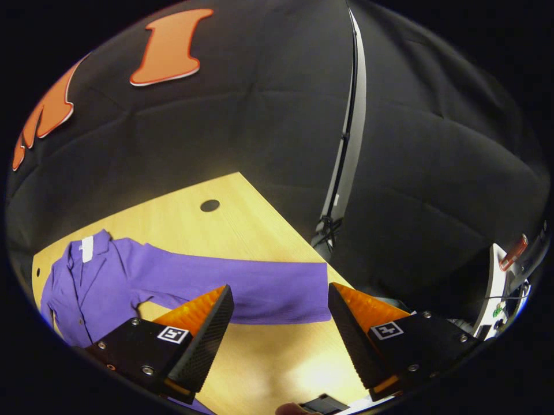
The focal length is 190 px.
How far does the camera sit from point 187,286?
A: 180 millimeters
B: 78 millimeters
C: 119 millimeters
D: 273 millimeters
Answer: D: 273 millimeters
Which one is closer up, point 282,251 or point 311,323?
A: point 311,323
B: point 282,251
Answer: A: point 311,323
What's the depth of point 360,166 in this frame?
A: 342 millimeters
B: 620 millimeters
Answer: B: 620 millimeters
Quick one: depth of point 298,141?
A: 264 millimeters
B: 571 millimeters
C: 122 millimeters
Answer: B: 571 millimeters
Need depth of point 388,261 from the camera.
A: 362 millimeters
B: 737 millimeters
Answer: B: 737 millimeters
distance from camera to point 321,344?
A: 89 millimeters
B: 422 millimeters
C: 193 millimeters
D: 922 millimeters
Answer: C: 193 millimeters
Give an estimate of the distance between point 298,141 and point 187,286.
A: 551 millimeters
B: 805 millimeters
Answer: A: 551 millimeters
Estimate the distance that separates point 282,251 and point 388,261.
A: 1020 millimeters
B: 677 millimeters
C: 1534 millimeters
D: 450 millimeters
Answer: B: 677 millimeters
